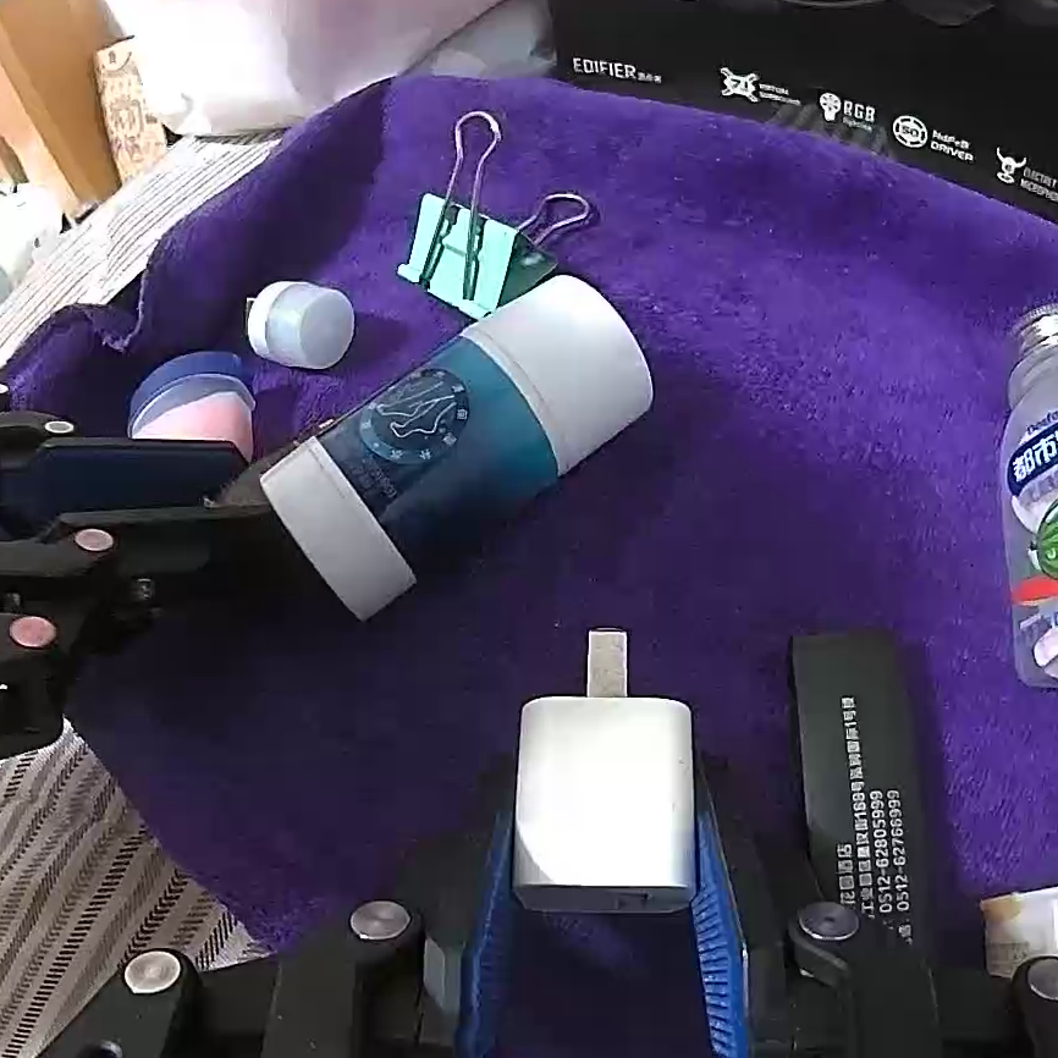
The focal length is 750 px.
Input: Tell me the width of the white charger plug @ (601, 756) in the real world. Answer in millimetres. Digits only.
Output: 25
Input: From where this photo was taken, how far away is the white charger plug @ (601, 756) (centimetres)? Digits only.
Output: 10.3
